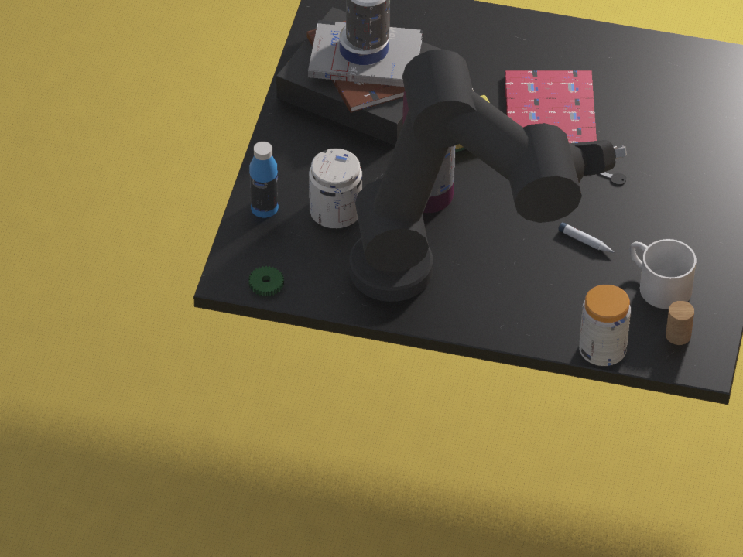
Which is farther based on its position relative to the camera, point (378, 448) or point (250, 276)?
point (378, 448)

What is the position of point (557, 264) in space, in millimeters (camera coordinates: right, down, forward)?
(308, -24, 5154)

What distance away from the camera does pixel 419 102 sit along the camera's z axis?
479.8 centimetres

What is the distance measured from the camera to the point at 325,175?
512.9 centimetres

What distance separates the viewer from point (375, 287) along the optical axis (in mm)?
5075

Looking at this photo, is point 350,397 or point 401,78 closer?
point 401,78

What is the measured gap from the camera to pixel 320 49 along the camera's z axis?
17.594 feet

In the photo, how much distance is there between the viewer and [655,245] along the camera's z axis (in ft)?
16.704

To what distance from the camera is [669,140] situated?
17.534ft

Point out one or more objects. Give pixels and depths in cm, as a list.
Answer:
- key [615, 178]: 528.0 cm
- bottle [263, 181]: 515.2 cm

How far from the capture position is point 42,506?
5705mm

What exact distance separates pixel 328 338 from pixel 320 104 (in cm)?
74.7

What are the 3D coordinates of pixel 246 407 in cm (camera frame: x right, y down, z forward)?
(-23.5, 24.3, 586.3)

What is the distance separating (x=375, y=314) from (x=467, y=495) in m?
0.753

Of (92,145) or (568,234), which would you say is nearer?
(568,234)

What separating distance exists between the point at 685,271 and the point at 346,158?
23.18 inches

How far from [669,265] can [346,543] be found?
2.951ft

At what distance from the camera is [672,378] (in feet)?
16.383
